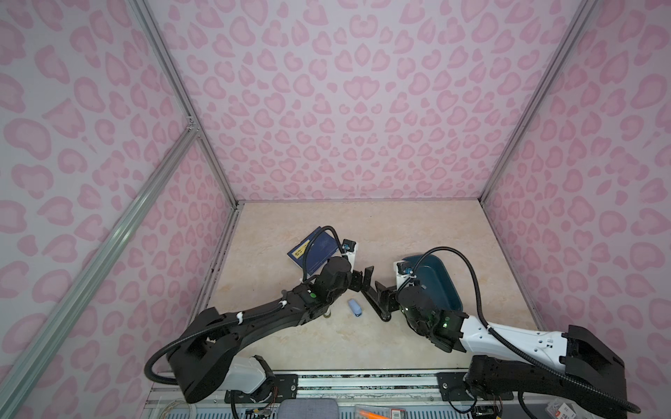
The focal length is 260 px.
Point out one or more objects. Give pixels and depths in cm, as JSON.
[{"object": "aluminium diagonal frame bar", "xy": [138, 209], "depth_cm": 67.3}]
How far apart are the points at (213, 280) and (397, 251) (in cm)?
72.8
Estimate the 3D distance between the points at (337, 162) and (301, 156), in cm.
15.2
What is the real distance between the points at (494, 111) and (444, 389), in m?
0.931
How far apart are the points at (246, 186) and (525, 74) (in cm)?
114.3
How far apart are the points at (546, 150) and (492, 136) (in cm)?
19.2
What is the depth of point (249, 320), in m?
0.484
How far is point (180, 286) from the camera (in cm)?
89.3
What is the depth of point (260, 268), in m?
1.013
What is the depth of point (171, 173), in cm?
79.9
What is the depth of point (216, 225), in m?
1.146
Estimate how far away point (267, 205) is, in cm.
122.9
